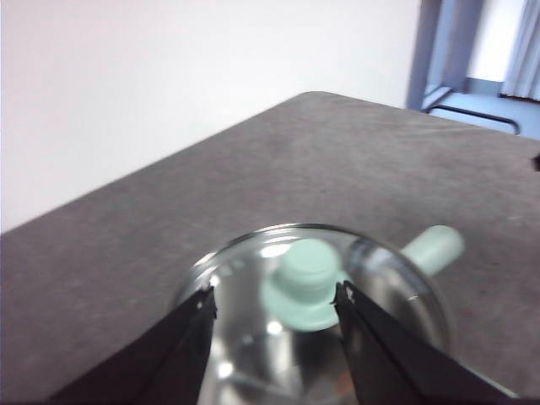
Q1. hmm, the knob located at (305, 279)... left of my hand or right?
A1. right

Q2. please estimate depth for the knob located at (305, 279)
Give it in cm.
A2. approximately 19.2cm

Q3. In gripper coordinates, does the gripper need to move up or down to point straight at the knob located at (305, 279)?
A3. down

